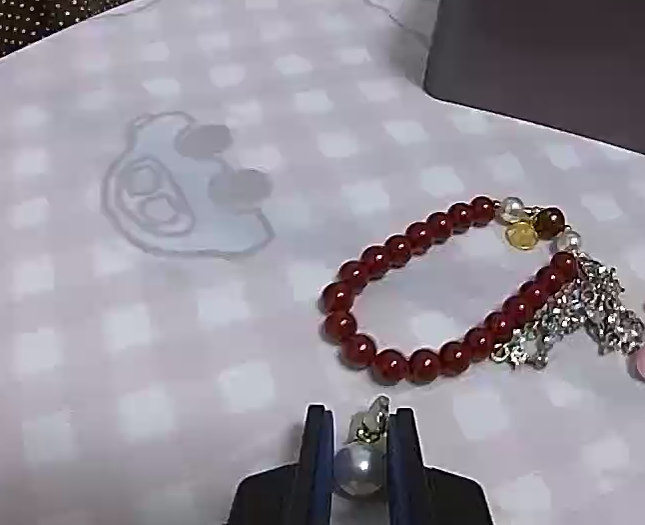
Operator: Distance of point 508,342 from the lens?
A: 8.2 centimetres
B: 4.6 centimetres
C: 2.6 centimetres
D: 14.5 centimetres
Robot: D
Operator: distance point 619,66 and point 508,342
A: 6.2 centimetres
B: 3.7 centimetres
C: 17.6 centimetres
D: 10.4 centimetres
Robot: D
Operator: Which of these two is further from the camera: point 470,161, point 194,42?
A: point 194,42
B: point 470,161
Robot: A
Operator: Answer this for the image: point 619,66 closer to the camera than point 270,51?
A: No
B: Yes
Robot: B
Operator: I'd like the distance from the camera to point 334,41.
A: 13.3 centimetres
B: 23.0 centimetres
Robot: B
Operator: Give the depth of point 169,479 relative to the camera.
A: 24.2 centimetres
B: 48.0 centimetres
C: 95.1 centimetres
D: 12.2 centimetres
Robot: D
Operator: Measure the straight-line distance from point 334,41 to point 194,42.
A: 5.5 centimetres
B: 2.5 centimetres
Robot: A
